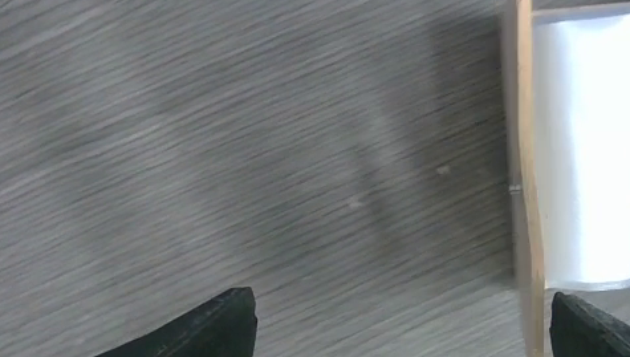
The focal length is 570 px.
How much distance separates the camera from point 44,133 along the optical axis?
203 millimetres

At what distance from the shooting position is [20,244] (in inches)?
8.19

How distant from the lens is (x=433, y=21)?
0.200m

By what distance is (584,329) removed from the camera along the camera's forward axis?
0.112m

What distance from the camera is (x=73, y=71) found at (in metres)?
0.201

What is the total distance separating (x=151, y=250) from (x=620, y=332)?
15.7cm

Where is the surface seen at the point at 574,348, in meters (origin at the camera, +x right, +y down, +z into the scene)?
(0.058, 0.038, 0.118)

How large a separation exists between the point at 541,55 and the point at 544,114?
0.019m

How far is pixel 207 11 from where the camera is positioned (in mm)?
199

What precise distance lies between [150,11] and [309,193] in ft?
0.252

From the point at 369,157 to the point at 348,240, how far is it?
1.24 inches

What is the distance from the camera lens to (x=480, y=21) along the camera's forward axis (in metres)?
0.200

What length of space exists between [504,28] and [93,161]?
14.5cm

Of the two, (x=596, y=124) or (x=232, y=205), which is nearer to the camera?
(x=596, y=124)

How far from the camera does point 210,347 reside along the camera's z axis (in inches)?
4.69

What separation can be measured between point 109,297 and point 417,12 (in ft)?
0.478

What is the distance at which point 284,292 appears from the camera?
0.696 ft

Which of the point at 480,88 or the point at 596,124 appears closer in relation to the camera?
the point at 596,124

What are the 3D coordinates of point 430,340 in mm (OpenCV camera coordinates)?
(45, 63, 216)

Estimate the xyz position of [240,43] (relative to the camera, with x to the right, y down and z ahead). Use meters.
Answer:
(-0.023, -0.044, 0.200)

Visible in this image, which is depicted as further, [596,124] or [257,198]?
[257,198]
